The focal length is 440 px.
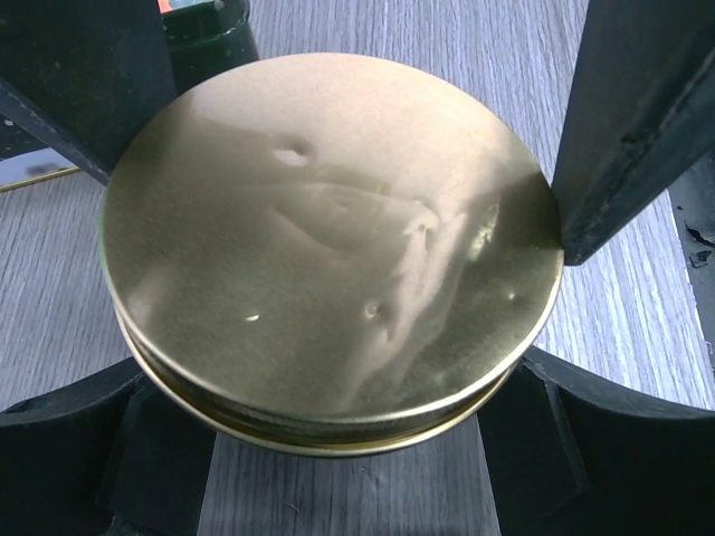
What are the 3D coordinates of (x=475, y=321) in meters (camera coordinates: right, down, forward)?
(0.020, 0.008, 0.073)

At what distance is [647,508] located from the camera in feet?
0.20

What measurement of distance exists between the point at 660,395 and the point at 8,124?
0.25 metres

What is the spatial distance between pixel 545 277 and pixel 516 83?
0.491 ft

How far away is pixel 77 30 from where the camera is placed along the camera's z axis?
7.0 centimetres

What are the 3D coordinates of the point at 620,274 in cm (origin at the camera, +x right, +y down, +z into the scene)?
(9.7, 0.1, 16.2)

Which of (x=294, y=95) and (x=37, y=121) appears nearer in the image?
(x=37, y=121)

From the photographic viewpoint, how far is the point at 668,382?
147mm

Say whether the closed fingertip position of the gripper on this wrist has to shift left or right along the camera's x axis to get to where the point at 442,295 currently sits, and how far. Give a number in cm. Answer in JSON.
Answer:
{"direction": "right", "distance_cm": 1.8}

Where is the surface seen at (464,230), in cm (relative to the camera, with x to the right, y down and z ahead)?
(1.9, -0.7, 8.0)

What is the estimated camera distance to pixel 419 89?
9.5cm

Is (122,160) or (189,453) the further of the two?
(189,453)

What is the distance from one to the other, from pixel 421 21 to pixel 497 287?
183 mm

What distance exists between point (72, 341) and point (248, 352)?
0.13 m

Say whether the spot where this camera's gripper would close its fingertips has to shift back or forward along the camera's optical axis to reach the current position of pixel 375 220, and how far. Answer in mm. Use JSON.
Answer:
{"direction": "back", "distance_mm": 70}

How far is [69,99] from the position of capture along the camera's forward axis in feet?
0.23

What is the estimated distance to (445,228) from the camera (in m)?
0.08

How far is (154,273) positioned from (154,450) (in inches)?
1.68

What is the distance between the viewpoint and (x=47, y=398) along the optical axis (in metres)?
0.08

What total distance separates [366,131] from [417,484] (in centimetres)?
10.9

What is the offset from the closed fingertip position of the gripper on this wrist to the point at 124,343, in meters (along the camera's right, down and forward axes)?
(-0.081, 0.008, 0.007)

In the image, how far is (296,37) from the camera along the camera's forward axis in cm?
20.9

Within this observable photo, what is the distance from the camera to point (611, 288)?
16.0 centimetres

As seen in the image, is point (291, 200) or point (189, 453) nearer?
point (291, 200)

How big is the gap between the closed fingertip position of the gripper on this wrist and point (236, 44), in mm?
108
